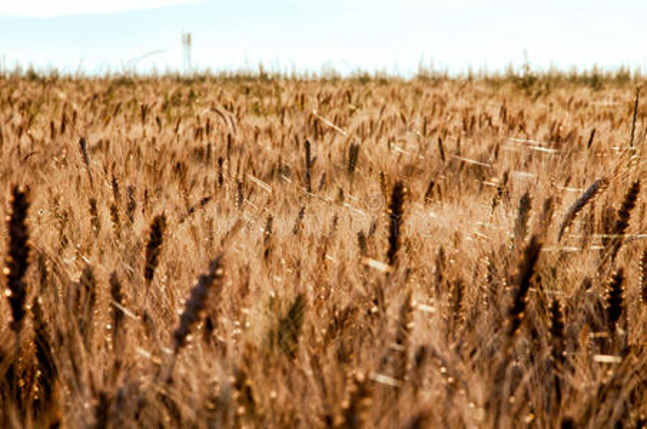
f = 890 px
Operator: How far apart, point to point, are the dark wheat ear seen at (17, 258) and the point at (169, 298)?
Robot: 17.6 centimeters
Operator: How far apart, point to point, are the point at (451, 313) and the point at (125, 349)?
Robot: 23.6 centimeters
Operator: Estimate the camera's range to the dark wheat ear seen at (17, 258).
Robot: Roughly 51.0 centimeters.
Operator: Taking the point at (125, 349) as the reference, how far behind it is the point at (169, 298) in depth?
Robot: The point at (169, 298) is 10.2 centimeters farther back.
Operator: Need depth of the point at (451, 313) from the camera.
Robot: The point at (451, 313) sits about 65.2 centimeters away.
